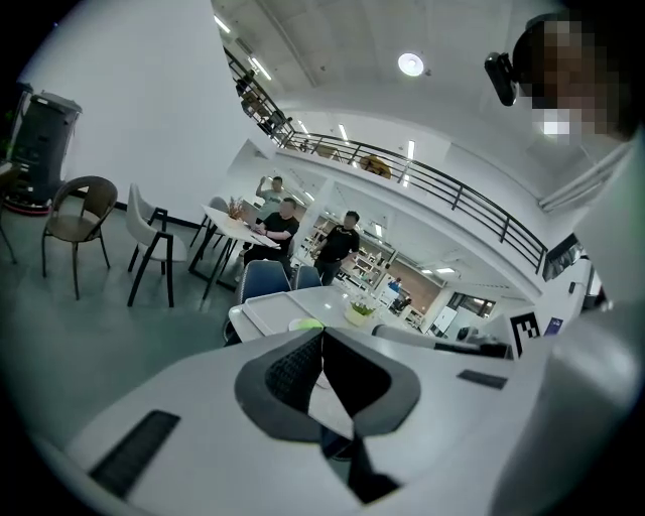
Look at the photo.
<question>What's the length of the vector from pixel <429, 218> to pixel <403, 255>?
A. 341 centimetres
B. 530 centimetres</question>
<answer>A</answer>
<question>What's the length of the vector from pixel <446, 171> to pixel <241, 215>?
A. 864 centimetres
B. 414 centimetres</question>
<answer>B</answer>
<question>What's the length of the vector from pixel <195, 196> to pixel <443, 196>?
A. 477 centimetres
B. 806 centimetres</question>
<answer>A</answer>
<question>Is the distance from the camera to pixel <195, 196> greater than the distance to pixel <446, 171>?
A. Yes
B. No</question>
<answer>B</answer>
<question>Looking at this photo, would you say pixel <225, 166> is nearer to the camera than pixel <241, 215>?
A. Yes
B. No</question>
<answer>B</answer>
